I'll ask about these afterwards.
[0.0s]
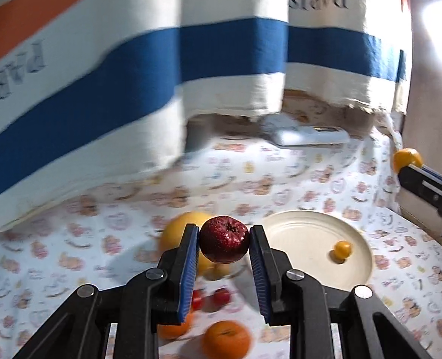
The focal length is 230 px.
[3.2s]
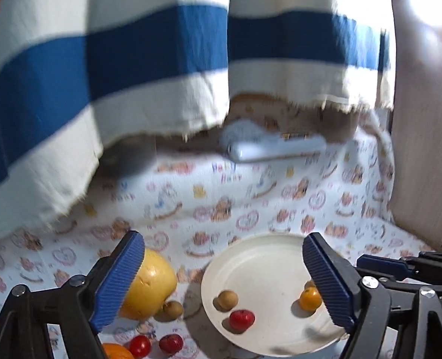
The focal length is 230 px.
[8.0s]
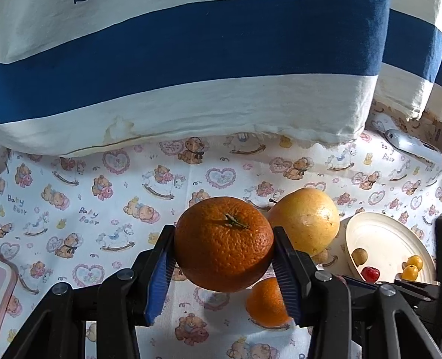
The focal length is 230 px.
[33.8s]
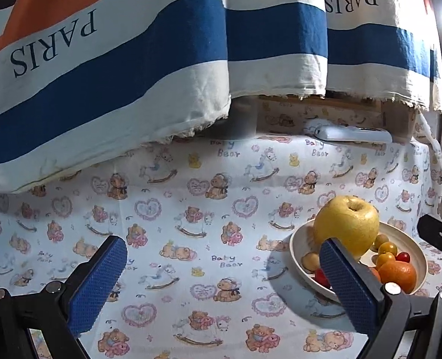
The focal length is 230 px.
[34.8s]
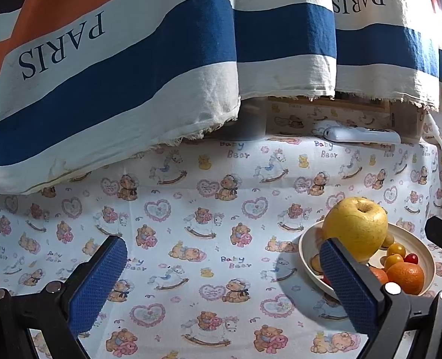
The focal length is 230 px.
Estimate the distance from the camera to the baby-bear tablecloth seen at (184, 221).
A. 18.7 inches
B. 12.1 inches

B

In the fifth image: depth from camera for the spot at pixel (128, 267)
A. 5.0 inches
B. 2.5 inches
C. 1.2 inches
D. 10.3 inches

D

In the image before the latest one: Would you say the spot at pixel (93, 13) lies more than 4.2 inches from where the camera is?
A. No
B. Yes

B

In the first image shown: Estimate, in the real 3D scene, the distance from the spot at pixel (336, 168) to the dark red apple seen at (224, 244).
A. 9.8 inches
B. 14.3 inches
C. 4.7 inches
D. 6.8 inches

B

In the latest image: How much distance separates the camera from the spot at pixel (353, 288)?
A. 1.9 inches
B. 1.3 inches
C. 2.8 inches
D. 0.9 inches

C

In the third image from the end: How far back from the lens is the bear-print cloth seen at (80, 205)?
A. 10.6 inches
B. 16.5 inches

A

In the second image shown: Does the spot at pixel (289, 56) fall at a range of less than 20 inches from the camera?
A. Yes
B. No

A

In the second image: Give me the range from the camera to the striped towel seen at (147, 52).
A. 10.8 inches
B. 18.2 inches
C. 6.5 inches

C

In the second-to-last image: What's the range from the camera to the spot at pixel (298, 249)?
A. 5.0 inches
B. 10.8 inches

B

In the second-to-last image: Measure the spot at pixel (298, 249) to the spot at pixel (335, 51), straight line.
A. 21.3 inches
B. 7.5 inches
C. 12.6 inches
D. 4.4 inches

C

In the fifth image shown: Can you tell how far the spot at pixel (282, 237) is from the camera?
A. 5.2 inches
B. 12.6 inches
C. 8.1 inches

B

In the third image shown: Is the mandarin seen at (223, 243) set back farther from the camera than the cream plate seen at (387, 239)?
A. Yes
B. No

B

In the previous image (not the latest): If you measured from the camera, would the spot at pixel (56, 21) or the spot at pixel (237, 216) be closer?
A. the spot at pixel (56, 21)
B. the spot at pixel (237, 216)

A

